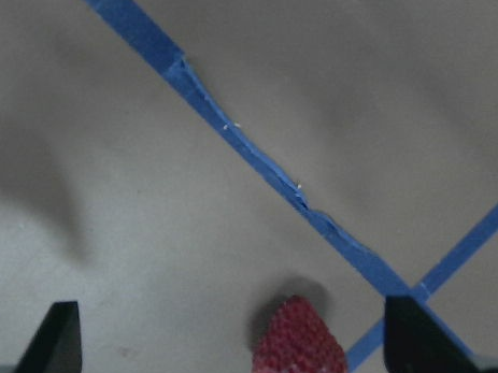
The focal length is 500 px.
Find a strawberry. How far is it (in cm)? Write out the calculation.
Pixel: (298, 354)
Edge pixels: (259, 341), (336, 341)
Span in pixels = 336 − 259 = 77 px
Actual span ≈ 2.6 cm
Depth = focal length × actual span ÷ span in pixels = 500 × 2.6 ÷ 77 = 16.9 cm
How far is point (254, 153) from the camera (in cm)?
16.5
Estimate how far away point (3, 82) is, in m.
0.14
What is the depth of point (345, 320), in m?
0.20
